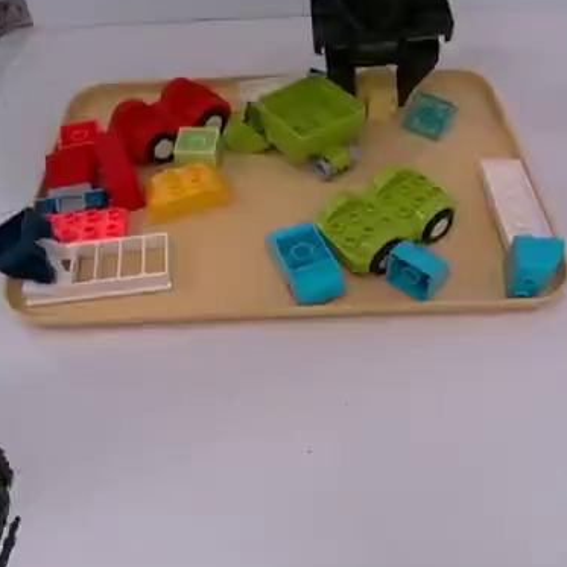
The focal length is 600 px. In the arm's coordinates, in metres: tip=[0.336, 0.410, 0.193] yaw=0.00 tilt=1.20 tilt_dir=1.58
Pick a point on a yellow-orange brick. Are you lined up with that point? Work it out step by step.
Yellow-orange brick: at (190, 192)
Spot straight below the gripper: below the picture
Offset right in the picture ≈ -0.078 m
Offset up in the picture ≈ 0.291 m
Picture right, in the arm's axes = (cos(yaw), sin(yaw)) = (cos(0.00), sin(0.00)) = (1.000, 0.000)
Picture up, in the arm's axes = (-sin(yaw), cos(yaw)) = (0.000, 1.000)
Move = offset right × picture right + offset up × picture up = -0.078 × (1.000, 0.000) + 0.291 × (0.000, 1.000) = (-0.078, 0.291) m
New position = tip + move = (0.336, 0.410) + (-0.078, 0.291) = (0.258, 0.701) m
Distance to move = √((-0.078)² + 0.291²) = 0.301 m
Lined up (within 0.02 m)? 0.301 ≥ 0.02, so no
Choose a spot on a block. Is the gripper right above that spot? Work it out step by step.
Block: at (304, 265)
Spot straight below the gripper: below the picture
Offset right in the picture ≈ 0.005 m
Offset up in the picture ≈ 0.221 m
Picture right, in the arm's axes = (cos(yaw), sin(yaw)) = (cos(0.00), sin(0.00)) = (1.000, 0.000)
Picture up, in the arm's axes = (-sin(yaw), cos(yaw)) = (0.000, 1.000)
Move = offset right × picture right + offset up × picture up = 0.005 × (1.000, 0.000) + 0.221 × (0.000, 1.000) = (0.005, 0.221) m
New position = tip + move = (0.336, 0.410) + (0.005, 0.221) = (0.341, 0.631) m
Distance to move = √(0.005² + 0.221²) = 0.221 m
Lined up (within 0.02 m)? 0.221 ≥ 0.02, so no
